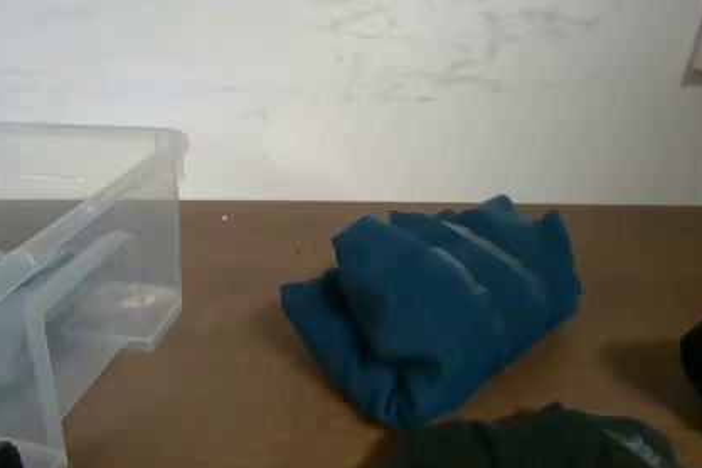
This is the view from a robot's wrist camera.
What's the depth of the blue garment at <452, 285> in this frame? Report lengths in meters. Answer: about 0.305 meters
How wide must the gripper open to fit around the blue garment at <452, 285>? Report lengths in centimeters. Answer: about 11.4 centimeters
